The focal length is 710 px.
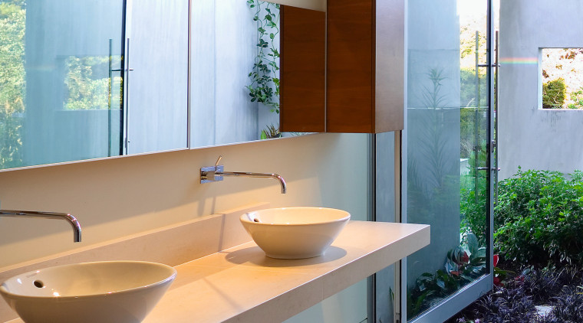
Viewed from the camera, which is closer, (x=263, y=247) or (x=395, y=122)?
(x=263, y=247)

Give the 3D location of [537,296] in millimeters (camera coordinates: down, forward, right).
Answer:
(927, 4859, 1684)

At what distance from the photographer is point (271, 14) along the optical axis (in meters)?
2.80

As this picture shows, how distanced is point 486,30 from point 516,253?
2.10 meters

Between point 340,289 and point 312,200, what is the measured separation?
1.06m

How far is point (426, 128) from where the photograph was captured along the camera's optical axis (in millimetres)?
3795

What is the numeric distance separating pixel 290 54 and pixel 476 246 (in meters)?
2.11

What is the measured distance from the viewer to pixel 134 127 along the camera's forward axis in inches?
83.0

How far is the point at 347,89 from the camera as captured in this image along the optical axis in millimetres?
3088

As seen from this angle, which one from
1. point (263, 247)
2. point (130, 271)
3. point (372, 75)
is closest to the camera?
point (130, 271)

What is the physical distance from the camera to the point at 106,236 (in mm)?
2082

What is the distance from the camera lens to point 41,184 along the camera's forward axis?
6.15ft

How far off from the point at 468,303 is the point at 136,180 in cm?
272

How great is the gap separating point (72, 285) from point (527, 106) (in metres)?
5.97

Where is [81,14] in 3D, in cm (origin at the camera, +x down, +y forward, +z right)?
(-40, 193, -57)

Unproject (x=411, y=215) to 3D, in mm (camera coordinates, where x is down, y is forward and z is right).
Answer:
(284, 3729, 631)

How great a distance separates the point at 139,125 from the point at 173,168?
0.89 ft

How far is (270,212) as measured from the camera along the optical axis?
2.54m

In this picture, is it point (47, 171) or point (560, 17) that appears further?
point (560, 17)

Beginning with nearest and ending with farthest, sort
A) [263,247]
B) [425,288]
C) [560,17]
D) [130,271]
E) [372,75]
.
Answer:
[130,271], [263,247], [372,75], [425,288], [560,17]

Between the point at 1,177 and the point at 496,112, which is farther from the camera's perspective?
the point at 496,112

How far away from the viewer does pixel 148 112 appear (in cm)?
217

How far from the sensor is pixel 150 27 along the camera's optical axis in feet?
7.12
